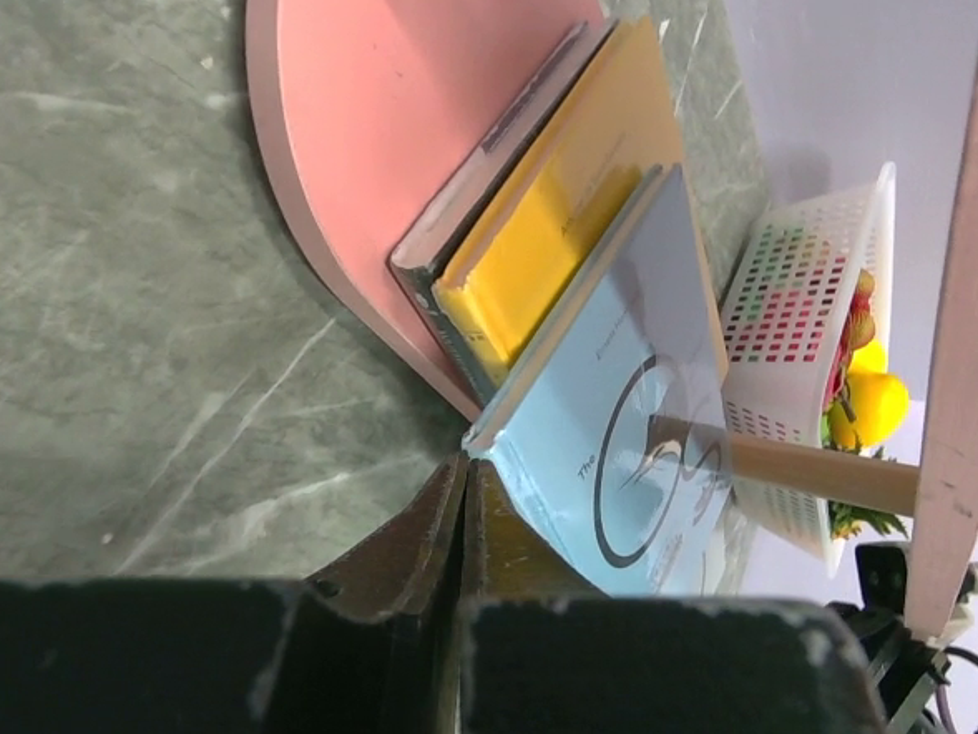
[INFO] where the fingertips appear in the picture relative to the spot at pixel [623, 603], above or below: Above
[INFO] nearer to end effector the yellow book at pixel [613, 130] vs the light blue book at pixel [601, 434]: The light blue book
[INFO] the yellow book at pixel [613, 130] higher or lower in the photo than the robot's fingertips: Higher
